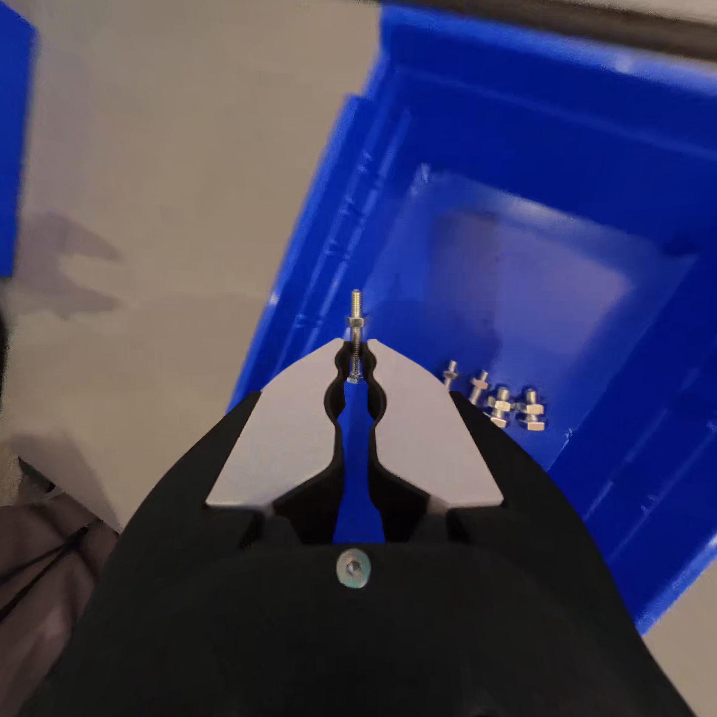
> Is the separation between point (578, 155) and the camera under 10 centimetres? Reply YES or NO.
NO
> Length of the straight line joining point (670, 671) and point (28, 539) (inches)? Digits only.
26.6
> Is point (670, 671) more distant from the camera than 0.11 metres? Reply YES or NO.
YES
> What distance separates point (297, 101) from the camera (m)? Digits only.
0.244
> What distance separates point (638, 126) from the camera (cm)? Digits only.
12.4
